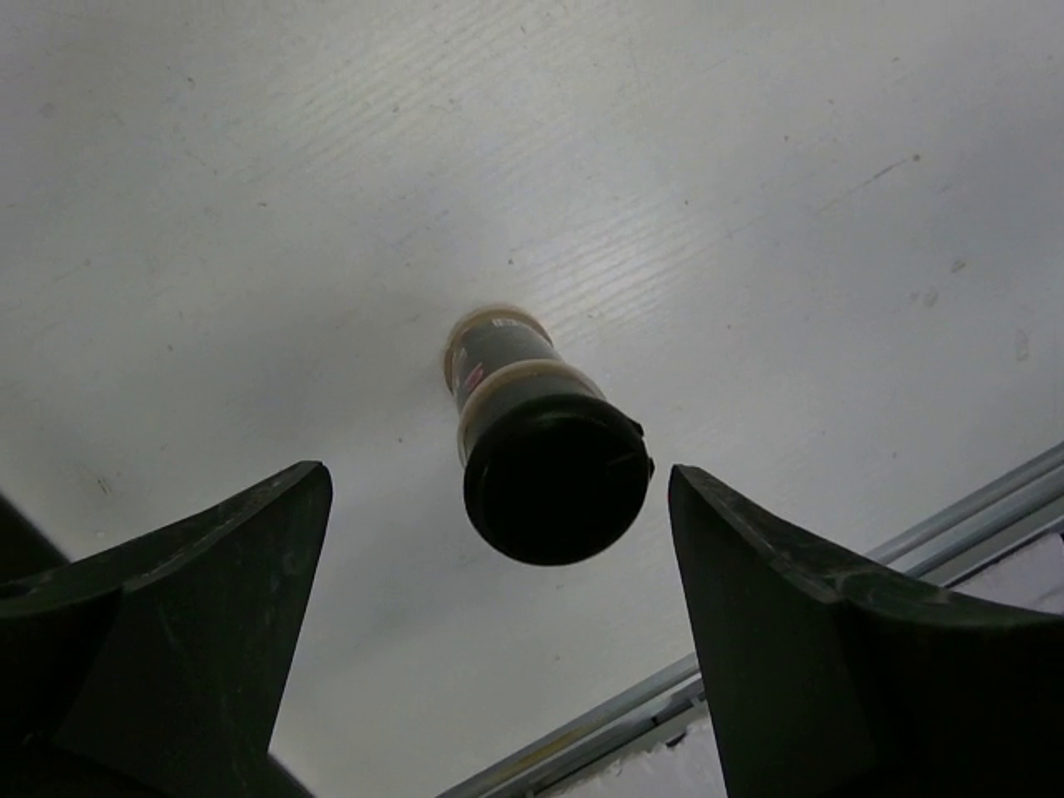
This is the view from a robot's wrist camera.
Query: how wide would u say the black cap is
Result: approx. 0.039 metres
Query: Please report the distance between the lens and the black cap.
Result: approx. 0.138 metres
